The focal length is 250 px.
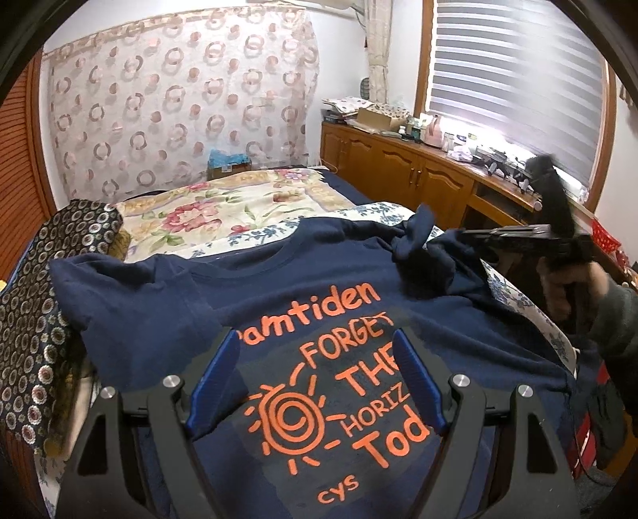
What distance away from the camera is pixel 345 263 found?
0.985 ft

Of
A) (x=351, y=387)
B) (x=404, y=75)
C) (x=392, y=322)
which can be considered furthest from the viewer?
(x=404, y=75)

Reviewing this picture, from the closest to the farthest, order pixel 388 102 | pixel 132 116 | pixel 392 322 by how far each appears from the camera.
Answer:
pixel 392 322, pixel 132 116, pixel 388 102

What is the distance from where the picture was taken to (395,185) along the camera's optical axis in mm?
1511

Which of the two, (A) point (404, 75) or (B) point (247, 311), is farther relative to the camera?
(A) point (404, 75)

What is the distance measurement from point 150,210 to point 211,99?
1093mm

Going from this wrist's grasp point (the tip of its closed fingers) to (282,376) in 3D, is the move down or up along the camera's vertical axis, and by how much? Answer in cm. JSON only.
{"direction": "down", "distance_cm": 5.4}

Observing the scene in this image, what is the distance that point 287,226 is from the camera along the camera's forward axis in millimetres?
377

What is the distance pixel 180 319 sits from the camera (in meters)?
0.206

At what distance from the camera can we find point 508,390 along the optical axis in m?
0.161

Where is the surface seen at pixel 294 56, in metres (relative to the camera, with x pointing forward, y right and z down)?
(1.459, -0.184, -1.719)

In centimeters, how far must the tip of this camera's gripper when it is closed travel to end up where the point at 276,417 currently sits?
8.9

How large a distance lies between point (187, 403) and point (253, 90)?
2.097 meters

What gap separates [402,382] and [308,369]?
0.081 m

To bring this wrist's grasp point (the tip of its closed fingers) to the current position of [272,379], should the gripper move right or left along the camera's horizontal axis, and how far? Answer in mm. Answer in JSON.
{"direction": "left", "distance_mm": 35}

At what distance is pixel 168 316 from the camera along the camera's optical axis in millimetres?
206

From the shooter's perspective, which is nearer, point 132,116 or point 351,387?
point 351,387

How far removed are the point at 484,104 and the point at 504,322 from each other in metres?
1.707

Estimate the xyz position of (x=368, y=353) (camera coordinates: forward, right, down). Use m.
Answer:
(0.208, 0.046, 0.080)

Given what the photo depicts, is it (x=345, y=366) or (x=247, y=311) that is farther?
(x=247, y=311)

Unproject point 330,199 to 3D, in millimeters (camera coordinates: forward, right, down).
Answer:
(1126, 62, -312)

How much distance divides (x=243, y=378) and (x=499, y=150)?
181.9cm

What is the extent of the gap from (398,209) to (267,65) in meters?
1.848

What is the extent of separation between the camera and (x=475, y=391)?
5.8 centimetres

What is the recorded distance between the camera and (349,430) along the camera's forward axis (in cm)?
15.3

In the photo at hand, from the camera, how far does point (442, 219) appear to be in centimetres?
126.8

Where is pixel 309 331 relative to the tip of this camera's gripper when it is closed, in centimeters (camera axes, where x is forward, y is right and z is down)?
(9.2, -0.7, 2.7)
